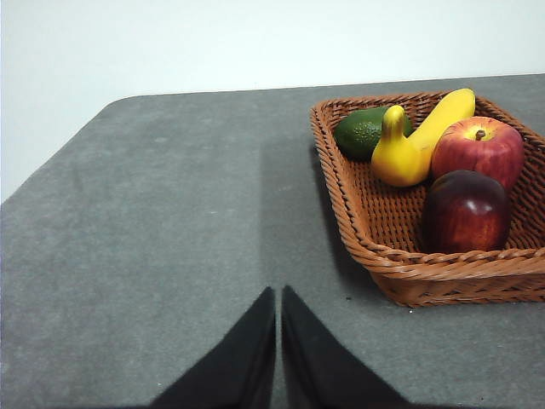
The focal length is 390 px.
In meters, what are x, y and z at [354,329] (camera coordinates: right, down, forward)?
(0.049, 0.081, 0.252)

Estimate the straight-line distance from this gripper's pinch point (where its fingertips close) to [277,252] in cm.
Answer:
19.6

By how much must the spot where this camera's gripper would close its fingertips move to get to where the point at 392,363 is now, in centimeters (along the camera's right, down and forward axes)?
(6.7, 6.4, 10.8)

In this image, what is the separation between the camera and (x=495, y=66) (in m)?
0.703

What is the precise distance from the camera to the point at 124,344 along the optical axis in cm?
25.0

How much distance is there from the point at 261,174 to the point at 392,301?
21.7cm

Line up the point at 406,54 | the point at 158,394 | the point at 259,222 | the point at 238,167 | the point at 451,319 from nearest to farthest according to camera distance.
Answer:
the point at 158,394 < the point at 451,319 < the point at 259,222 < the point at 238,167 < the point at 406,54

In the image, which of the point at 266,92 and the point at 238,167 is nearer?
the point at 238,167

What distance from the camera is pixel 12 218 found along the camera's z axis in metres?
0.379

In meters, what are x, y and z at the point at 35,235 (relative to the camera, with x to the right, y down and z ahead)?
(-0.222, 0.028, 0.354)

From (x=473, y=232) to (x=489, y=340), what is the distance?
0.223 feet

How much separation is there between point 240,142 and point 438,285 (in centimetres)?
33.6

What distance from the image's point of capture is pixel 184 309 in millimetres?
273

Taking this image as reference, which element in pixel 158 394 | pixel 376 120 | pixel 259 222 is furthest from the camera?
pixel 376 120

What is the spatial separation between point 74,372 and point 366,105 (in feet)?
1.236

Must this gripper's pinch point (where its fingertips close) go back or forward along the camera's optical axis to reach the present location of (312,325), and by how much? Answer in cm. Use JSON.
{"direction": "back", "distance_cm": 2.8}

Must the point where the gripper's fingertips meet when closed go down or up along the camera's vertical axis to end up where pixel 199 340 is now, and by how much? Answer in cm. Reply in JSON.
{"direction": "down", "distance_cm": 5.8}

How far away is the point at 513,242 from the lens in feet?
0.996

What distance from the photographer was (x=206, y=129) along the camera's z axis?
1.820ft

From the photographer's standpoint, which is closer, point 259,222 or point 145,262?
point 145,262

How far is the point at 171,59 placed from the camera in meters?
0.668

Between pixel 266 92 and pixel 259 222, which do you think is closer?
pixel 259 222

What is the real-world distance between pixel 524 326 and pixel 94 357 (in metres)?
0.273

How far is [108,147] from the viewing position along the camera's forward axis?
1.679ft

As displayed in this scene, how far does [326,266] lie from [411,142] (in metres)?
0.130

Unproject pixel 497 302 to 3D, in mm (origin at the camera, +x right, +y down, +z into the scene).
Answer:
(147, 65, 262)

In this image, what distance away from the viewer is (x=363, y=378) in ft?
0.241
